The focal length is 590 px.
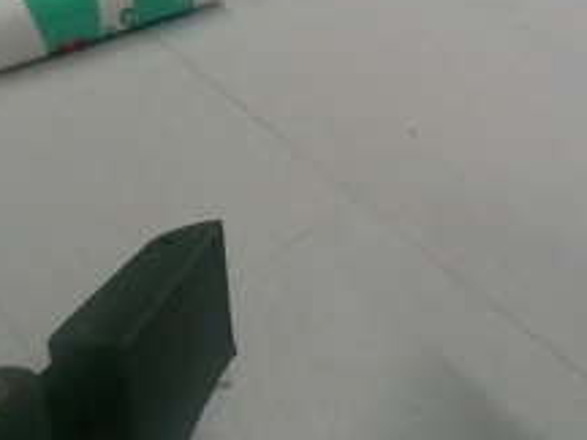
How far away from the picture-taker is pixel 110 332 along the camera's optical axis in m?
0.069

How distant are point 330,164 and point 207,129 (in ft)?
0.144

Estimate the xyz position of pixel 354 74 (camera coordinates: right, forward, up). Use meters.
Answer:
(0.023, 0.215, 0.053)

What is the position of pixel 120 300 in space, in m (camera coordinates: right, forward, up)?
(-0.021, 0.077, -0.010)

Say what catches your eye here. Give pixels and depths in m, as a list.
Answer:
- glue stick (77, 4): 0.219 m

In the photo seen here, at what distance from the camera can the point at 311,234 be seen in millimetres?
169

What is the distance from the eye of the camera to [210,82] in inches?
8.55

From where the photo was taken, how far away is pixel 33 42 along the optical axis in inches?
8.61

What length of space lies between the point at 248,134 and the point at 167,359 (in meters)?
0.129

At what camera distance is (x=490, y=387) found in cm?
13.5

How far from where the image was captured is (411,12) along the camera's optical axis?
239 millimetres

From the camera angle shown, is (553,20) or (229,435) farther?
(553,20)

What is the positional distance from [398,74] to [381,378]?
0.118 metres

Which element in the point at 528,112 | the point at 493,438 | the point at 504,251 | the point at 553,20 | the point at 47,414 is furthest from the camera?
the point at 553,20

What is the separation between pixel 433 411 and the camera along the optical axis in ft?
0.437

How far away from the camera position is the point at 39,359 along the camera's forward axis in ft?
0.500

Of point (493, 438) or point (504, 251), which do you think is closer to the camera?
point (493, 438)

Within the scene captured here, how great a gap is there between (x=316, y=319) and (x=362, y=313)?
12 mm
